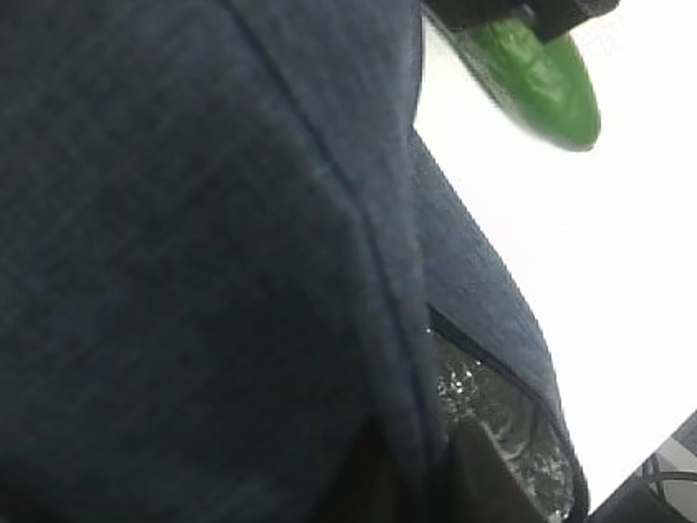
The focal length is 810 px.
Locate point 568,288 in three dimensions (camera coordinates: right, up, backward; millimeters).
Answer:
(100, -12, -363)

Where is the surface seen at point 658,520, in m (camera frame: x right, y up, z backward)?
(0.264, -0.221, -0.681)

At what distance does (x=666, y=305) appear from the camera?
1.247 ft

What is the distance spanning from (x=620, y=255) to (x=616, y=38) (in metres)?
0.10

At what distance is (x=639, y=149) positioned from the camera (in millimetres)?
369

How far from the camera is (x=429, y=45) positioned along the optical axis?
1.111 feet

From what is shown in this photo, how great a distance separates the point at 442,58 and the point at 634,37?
0.10 meters

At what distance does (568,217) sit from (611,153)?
0.04 metres

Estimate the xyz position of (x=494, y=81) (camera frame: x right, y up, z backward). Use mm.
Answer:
(59, 72, -325)

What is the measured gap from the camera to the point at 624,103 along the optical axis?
0.36 metres

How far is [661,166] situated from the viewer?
374mm

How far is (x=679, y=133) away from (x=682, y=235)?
0.05 metres

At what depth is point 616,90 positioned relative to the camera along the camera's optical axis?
36.3 cm

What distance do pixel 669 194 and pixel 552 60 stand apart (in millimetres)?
107

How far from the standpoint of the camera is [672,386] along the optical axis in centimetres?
38.5

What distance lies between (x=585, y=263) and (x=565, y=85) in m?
0.09

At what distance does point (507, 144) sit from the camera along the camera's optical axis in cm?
35.0

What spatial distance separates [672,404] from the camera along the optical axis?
0.39 m
